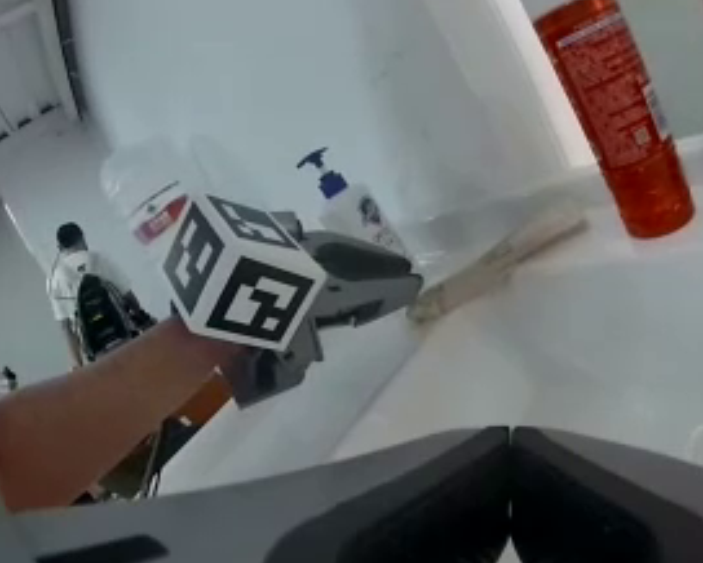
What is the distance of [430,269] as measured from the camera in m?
0.487

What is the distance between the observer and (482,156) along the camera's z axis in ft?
1.330

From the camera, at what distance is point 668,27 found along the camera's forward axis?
0.869ft

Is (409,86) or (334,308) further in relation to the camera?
(409,86)

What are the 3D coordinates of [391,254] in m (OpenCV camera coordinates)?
(0.036, -0.025, 0.368)

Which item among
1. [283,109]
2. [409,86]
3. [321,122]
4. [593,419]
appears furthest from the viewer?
[283,109]

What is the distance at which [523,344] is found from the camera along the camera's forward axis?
350mm

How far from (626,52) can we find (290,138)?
0.621 metres

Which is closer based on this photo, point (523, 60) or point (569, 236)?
point (569, 236)

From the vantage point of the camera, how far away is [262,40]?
605 millimetres

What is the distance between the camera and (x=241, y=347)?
32.9 cm

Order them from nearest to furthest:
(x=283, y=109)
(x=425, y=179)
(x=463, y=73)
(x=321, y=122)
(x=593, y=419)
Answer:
(x=593, y=419), (x=463, y=73), (x=425, y=179), (x=321, y=122), (x=283, y=109)

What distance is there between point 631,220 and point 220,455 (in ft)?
1.478

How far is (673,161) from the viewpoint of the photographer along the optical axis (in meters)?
0.192

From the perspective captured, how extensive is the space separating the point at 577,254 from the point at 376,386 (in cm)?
21.3

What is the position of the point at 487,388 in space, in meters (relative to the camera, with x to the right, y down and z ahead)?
(0.124, 0.107, 0.361)

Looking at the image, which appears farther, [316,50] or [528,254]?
[316,50]

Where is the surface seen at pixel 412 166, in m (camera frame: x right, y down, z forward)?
(0.074, -0.152, 0.509)

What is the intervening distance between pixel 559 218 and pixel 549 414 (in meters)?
0.188

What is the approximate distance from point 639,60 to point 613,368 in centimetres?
25.2

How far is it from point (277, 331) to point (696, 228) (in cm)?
30.1

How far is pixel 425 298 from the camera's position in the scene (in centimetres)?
39.8

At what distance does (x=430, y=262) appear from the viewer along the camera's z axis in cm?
50.3
